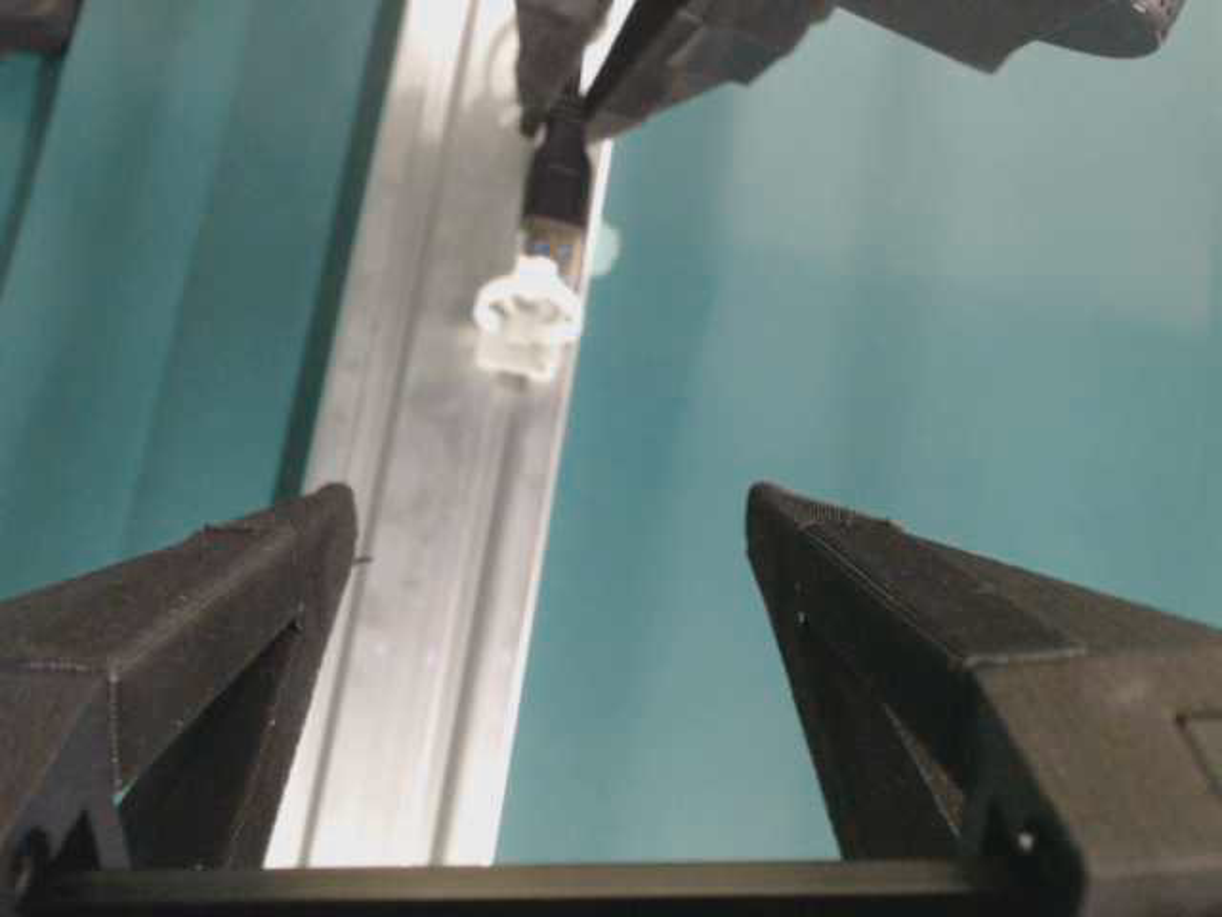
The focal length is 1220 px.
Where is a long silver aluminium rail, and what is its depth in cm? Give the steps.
Location: (443, 447)
Edges: (318, 420), (557, 460)
Apparent size = √((557 - 318)² + (460 - 420)²) = 242 px
True size ≈ 6.0 cm
Depth = focal length × true size / apparent size = 1220 × 6.0 / 242 = 30.2 cm
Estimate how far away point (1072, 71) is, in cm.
37.1
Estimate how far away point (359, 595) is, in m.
0.286
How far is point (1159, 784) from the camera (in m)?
0.070
